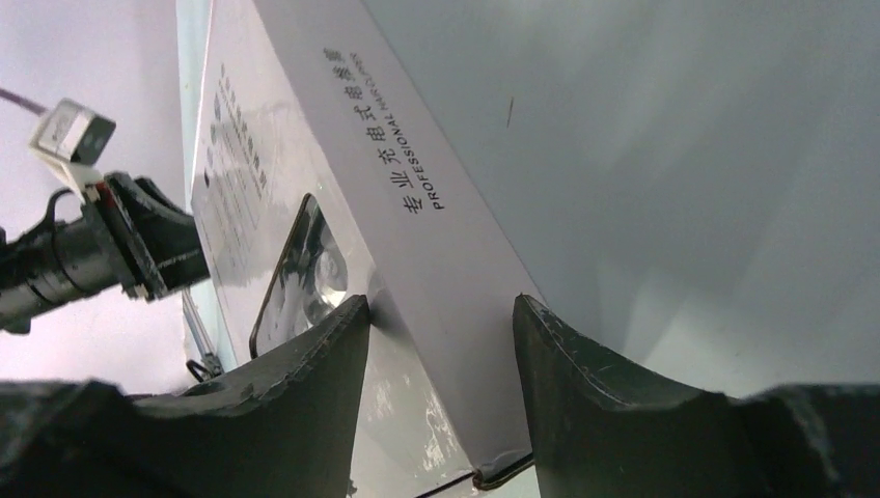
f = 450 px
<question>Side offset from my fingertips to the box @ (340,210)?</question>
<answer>left: 0.035 meters</answer>
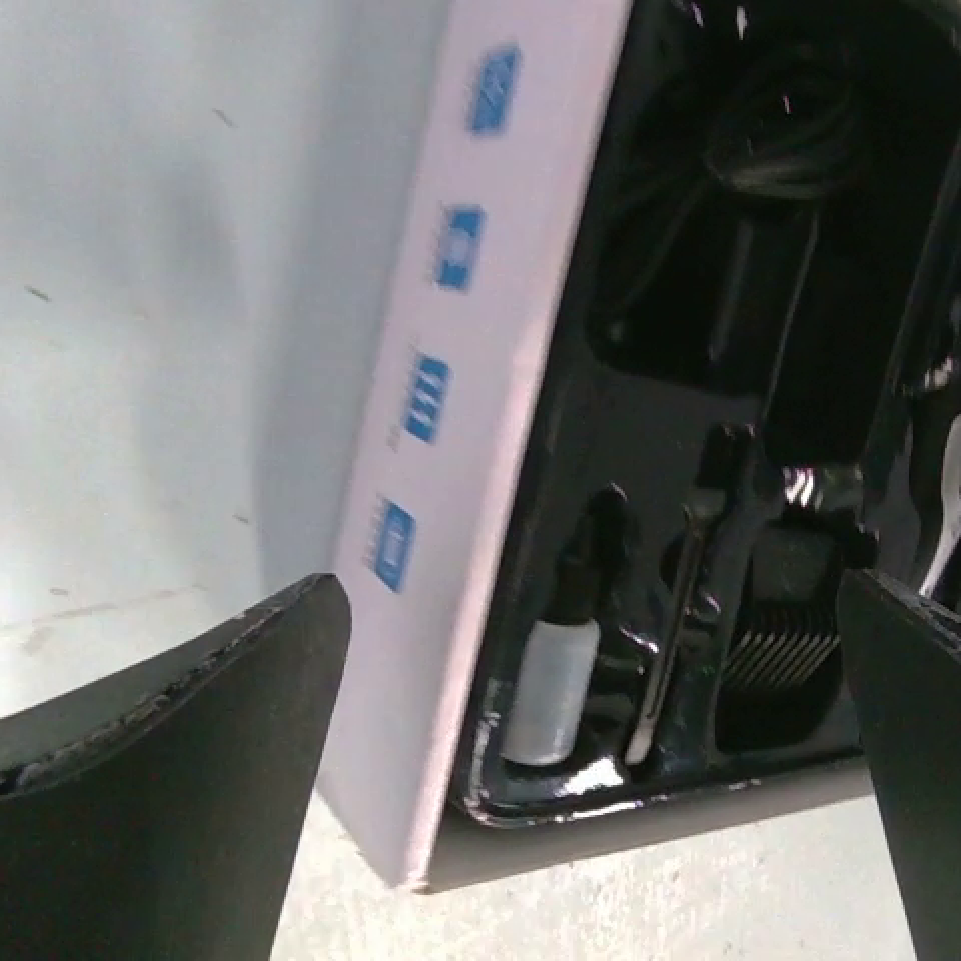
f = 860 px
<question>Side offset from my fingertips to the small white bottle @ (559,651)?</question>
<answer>left: 0.006 meters</answer>
